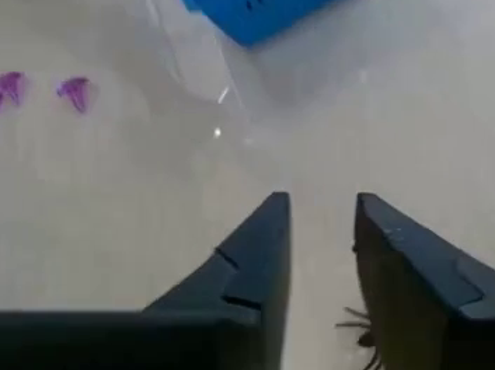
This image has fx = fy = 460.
**Question:** If I wanted my jaws lined up with the spider, how far would I slide sideways?
**Answer:** Right by 0.5 inches

**Question:** Gripper-frame vertical error to the spider?
**Answer:** Down by 3.5 inches

**Question:** How far is it, along the gripper's heading, from the fingertips to the spider?
**Answer:** 2.5 inches

